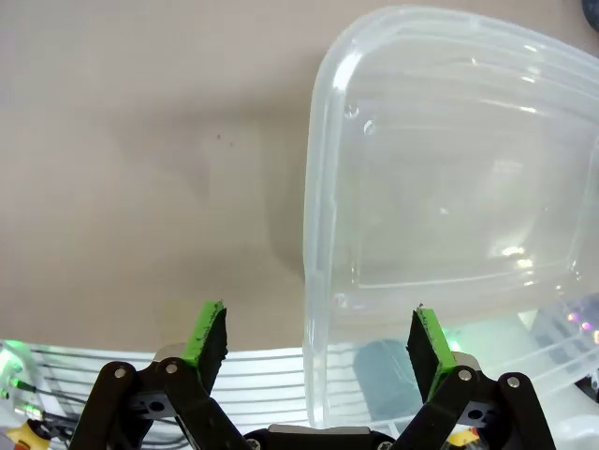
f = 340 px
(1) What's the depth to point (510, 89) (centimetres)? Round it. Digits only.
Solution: 19
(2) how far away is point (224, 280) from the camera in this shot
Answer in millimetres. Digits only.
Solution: 218
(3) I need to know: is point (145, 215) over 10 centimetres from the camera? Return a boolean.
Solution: true
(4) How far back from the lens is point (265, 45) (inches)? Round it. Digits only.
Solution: 7
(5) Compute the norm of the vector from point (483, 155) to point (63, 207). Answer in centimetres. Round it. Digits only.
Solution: 29
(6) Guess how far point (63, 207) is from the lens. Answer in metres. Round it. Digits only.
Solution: 0.18
